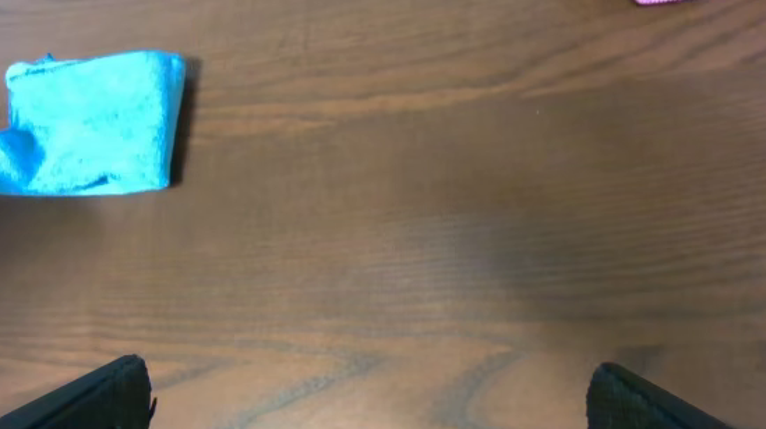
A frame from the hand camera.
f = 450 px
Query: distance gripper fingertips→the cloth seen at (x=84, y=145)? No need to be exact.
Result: 14 inches
